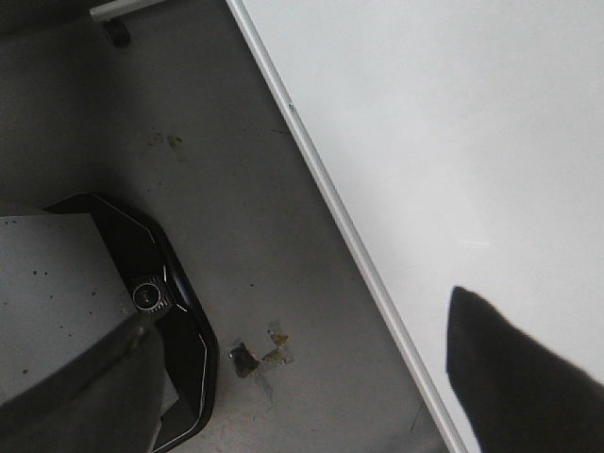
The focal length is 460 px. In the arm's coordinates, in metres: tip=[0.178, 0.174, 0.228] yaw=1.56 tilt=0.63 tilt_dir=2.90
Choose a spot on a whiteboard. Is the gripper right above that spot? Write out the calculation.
Whiteboard: pixel (445, 120)
Where the gripper would land: (241, 338)
Gap right in the picture ≈ 0.127 m
Gap up in the picture ≈ 0.148 m
Picture right, in the arm's axes = (cos(yaw), sin(yaw)) = (cos(1.56), sin(1.56)) = (0.011, 1.000)
Picture up, in the arm's axes = (-sin(yaw), cos(yaw)) = (-1.000, 0.011)
Move = gap right × picture right + gap up × picture up = 0.127 × (0.011, 1.000) + 0.148 × (-1.000, 0.011) = (-0.147, 0.129) m
New position = tip + move = (0.178, 0.174) + (-0.147, 0.129) = (0.031, 0.303) m
Distance to move = √((-0.147)² + 0.129²) = 0.196 m
Lined up (within 0.02 m)? 0.196 ≥ 0.02, so no
